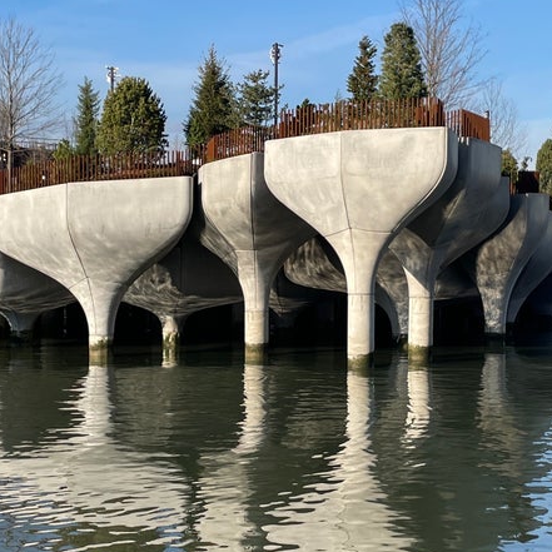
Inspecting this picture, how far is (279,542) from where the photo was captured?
12.4m

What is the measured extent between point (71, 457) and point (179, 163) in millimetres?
19125

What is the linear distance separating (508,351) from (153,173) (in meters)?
18.0

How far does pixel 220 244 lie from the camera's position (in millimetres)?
36918

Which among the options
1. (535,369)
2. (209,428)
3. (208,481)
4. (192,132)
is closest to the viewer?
(208,481)

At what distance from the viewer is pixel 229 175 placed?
3342 cm

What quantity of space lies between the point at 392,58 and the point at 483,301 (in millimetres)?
12414

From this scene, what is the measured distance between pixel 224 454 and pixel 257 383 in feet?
38.2

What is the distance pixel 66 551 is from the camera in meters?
12.0

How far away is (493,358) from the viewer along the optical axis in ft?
127

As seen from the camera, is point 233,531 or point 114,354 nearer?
point 233,531

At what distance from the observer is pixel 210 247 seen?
1487 inches

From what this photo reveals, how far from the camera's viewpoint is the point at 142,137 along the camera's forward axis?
4469 cm

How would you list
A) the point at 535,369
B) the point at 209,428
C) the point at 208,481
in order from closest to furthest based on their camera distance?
the point at 208,481
the point at 209,428
the point at 535,369

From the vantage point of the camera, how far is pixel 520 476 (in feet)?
54.3

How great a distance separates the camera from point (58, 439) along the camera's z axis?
66.1 ft

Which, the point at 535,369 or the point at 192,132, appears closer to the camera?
the point at 535,369

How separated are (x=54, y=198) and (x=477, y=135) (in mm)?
15645

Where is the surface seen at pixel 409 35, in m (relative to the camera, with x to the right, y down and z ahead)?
(6.25, -11.22, 44.33)

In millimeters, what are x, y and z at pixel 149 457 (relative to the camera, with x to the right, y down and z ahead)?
(-2466, 3539, 18258)

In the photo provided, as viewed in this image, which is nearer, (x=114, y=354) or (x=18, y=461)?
(x=18, y=461)

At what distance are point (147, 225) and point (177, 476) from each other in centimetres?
1900

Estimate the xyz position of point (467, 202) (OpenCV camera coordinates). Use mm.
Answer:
(6802, -2621, 33549)
